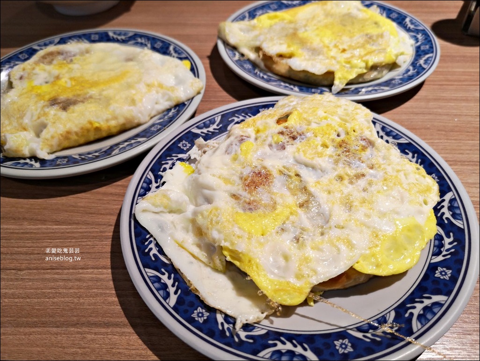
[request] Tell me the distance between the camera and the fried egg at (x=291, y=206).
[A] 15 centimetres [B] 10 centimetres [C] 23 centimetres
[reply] [C] 23 centimetres
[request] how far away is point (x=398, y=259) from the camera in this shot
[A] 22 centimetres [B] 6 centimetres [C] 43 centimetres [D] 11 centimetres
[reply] [A] 22 centimetres
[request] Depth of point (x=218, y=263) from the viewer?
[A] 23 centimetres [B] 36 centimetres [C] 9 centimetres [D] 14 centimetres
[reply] [A] 23 centimetres
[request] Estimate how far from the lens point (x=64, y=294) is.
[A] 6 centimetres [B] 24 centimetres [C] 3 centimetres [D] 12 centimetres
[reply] [B] 24 centimetres
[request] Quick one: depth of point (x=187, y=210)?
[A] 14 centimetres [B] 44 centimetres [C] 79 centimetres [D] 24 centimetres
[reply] [D] 24 centimetres
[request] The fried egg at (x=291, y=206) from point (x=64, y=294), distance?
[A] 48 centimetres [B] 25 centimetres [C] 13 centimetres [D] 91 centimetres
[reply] [C] 13 centimetres
